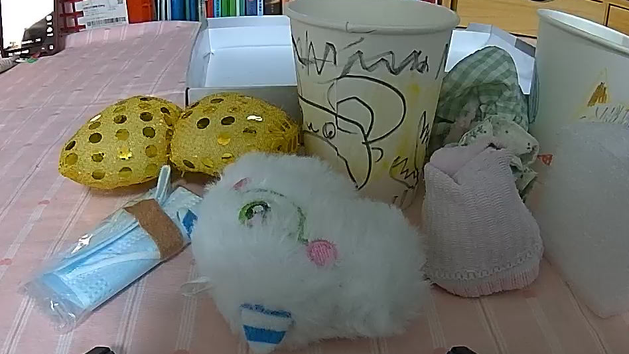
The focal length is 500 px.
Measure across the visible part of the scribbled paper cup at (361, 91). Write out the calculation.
True size ≈ 5.9 cm
Endpoints: (297, 77), (435, 109)
Size in the image = √((435 − 297)² + (109 − 77)²) = 142 px
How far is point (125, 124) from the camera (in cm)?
20.8
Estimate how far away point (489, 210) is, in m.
0.160
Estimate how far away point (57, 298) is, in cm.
16.6
